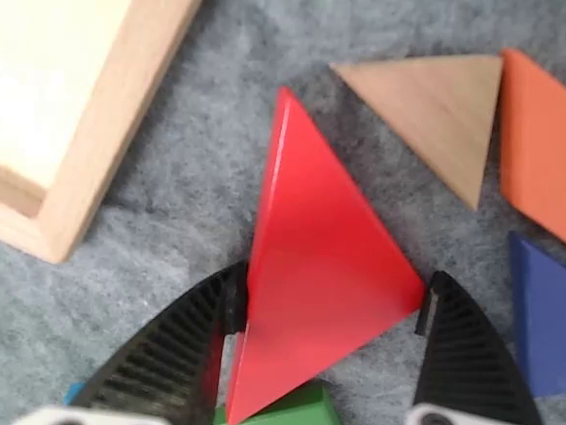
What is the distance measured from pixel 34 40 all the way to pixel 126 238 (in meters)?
0.05

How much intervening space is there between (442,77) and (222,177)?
5.4cm

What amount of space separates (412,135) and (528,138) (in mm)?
24

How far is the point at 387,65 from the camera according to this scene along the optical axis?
0.09 m

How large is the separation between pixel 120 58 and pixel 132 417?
0.07 m

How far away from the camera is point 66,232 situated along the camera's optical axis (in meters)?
0.10

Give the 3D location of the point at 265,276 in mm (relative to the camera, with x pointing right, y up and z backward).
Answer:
(-4, -15, -105)

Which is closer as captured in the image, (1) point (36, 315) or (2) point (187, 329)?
(2) point (187, 329)

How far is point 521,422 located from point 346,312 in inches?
1.78

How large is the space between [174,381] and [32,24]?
0.260ft

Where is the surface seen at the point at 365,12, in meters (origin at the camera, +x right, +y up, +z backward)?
(0.017, 0.041, -0.091)

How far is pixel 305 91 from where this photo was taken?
9.8 cm

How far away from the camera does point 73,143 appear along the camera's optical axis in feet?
0.31

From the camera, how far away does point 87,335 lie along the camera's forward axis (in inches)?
5.04

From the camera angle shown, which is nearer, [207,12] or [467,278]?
[207,12]

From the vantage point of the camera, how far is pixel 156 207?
0.365 ft

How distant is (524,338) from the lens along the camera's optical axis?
117 mm

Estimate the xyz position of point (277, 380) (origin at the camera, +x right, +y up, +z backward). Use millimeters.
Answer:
(-1, -45, -119)

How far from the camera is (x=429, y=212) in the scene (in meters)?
0.11

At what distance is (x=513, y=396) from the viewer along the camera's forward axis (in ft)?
0.27

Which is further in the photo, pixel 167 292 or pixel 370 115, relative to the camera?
pixel 167 292
